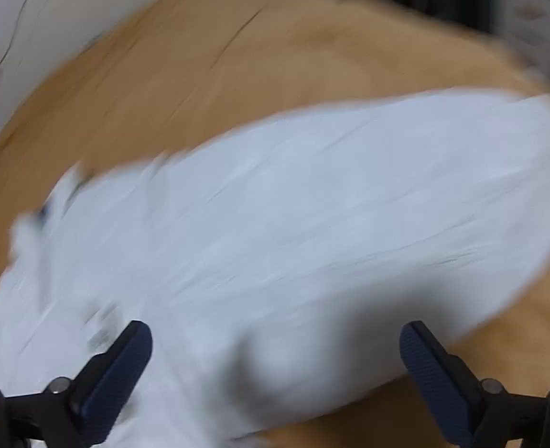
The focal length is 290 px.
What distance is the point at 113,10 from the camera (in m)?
1.012

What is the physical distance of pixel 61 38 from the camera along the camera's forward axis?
95.3 cm

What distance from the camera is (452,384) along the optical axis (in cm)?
6.6

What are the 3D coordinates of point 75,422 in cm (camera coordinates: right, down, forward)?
(-5.3, 5.1, 5.1)

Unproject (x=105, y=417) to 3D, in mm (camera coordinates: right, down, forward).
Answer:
(-50, 56, 63)

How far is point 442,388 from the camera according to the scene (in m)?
0.070

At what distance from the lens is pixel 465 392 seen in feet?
0.198

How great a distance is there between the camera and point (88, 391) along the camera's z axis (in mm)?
60

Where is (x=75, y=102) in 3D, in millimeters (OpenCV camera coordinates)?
(-442, -278, 507)

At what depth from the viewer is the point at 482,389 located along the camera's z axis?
5.9 cm

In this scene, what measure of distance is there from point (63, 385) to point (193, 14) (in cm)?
73.0

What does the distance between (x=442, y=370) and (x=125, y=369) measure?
104 mm

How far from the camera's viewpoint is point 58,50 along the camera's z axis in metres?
0.984

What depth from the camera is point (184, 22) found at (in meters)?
0.521
